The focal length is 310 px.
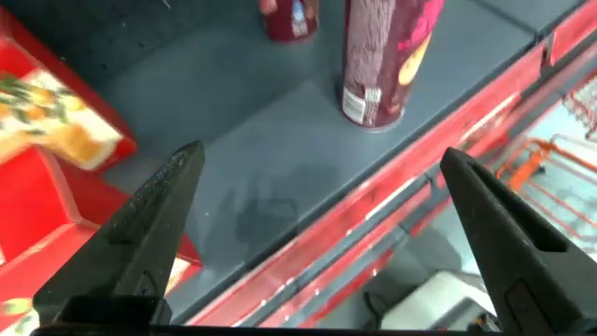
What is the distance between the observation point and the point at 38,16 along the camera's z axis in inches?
11.51

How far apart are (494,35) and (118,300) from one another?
428mm

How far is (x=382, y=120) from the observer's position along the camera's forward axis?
296 millimetres

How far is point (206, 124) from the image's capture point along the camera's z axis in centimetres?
33.2

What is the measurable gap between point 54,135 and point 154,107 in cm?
11.0

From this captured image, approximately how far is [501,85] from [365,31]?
216mm

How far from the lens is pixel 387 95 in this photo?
261 millimetres

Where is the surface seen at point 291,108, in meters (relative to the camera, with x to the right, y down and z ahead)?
(-0.007, -0.070, 0.331)

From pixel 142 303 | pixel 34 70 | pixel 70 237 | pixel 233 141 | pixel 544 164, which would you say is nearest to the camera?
pixel 142 303

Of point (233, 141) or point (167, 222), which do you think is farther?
point (233, 141)

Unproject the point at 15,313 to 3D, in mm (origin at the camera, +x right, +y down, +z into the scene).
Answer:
(-128, 63, 137)

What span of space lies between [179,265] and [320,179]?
0.143 meters

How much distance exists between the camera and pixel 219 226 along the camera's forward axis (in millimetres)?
282

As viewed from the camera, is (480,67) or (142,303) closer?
(142,303)

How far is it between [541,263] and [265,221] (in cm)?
22.7

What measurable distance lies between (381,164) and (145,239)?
0.252 metres

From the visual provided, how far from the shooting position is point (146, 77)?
0.369 meters

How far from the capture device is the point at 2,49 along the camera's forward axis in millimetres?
198

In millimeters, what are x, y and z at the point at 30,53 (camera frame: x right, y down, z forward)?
(-189, -84, 212)

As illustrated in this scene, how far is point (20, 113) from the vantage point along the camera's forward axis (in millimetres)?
228

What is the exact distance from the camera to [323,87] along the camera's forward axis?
339 mm

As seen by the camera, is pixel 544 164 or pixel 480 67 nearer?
pixel 480 67

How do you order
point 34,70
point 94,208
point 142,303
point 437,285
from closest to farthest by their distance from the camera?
point 142,303 → point 94,208 → point 34,70 → point 437,285
